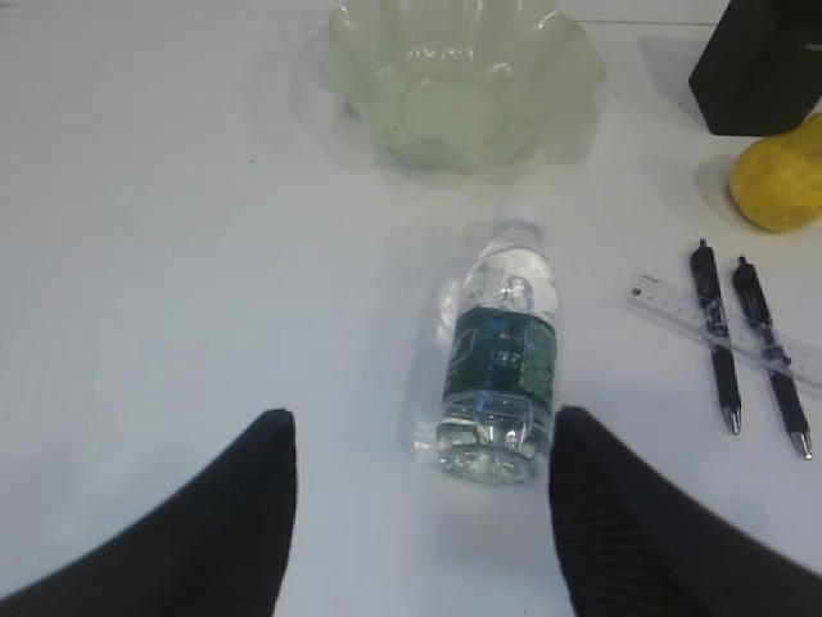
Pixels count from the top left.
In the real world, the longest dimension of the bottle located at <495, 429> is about 7 inches.
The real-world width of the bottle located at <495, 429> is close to 2 inches.
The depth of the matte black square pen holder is 19 inches.
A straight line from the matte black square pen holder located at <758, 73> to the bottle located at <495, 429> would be 14 inches long.
